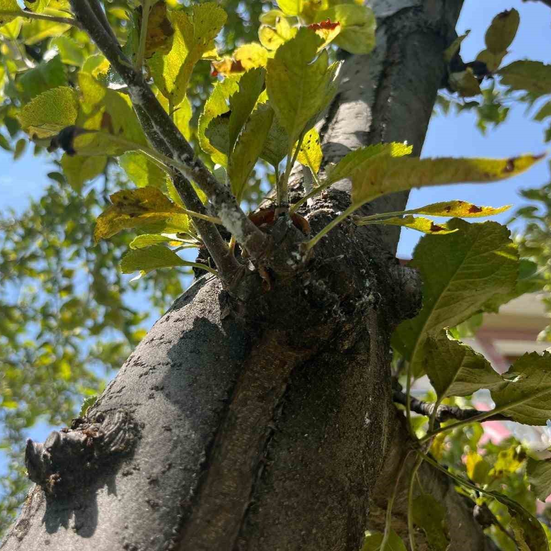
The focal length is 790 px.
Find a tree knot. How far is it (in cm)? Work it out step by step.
Pixel: (81, 451)
Endpoints: (27, 476), (136, 424)
Apparent span = √((136 - 27)² + (476 - 424)²) = 121 px
True span ≈ 5.1 cm
Depth = focal length × true span / apparent span = 790 × 5.1 / 121 = 33.3 cm
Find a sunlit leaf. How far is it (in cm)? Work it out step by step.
Pixel: (457, 278)
Endpoints: (396, 349), (502, 226)
Apparent span = √((502 - 396)² + (349 - 226)²) = 162 px
True span ≈ 7.9 cm
Depth = focal length × true span / apparent span = 790 × 7.9 / 162 = 38.5 cm
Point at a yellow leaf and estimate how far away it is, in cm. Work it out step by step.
Pixel: (429, 172)
Endpoints: (352, 182), (543, 155)
Apparent span = √((543 - 352)² + (182 - 155)²) = 193 px
True span ≈ 6.6 cm
Depth = focal length × true span / apparent span = 790 × 6.6 / 193 = 27.0 cm
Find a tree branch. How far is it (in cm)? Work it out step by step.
Pixel: (442, 409)
Endpoints: (392, 399), (511, 419)
Apparent span = √((511 - 392)² + (419 - 399)²) = 121 px
True span ≈ 7.1 cm
Depth = focal length × true span / apparent span = 790 × 7.1 / 121 = 46.4 cm
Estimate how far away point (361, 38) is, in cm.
45.8
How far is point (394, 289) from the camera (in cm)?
40.7
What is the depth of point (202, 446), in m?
0.33
